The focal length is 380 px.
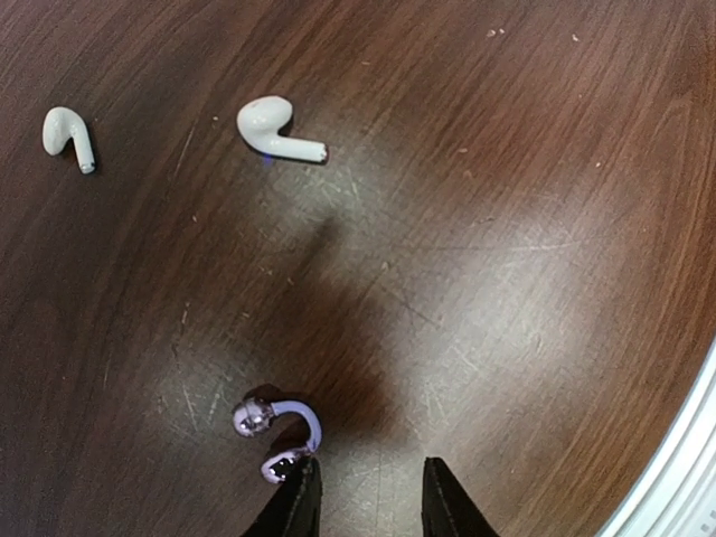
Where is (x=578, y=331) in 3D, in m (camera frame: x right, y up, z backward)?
(0.082, -0.020, -0.130)

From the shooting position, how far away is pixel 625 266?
0.431 ft

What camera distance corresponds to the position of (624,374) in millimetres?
133

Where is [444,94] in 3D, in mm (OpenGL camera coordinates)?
(28, 67, -123)

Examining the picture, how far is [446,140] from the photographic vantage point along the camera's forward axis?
0.405 feet

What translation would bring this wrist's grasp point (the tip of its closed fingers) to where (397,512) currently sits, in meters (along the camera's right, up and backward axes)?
(0.010, -0.036, -0.033)

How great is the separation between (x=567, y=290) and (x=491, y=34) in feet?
0.348

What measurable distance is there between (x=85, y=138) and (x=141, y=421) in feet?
0.356

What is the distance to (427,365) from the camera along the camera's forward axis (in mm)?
125

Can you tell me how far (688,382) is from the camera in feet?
0.452

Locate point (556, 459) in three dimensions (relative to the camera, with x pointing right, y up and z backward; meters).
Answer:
(0.079, -0.074, -0.131)

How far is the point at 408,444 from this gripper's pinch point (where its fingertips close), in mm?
35

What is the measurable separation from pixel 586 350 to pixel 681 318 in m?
0.064

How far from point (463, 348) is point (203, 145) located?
0.375 ft

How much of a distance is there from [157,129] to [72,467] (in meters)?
0.144

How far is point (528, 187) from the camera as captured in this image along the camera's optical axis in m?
0.127

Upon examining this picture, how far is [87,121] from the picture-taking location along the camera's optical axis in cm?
11.1

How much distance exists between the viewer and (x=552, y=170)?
127mm

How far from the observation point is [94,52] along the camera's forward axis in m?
0.109

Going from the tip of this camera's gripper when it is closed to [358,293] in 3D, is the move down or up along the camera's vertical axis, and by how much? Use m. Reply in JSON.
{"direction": "up", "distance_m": 0.049}

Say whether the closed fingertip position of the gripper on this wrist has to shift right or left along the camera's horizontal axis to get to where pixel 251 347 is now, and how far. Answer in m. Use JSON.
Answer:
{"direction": "left", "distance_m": 0.040}

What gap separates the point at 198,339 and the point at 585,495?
0.176 meters
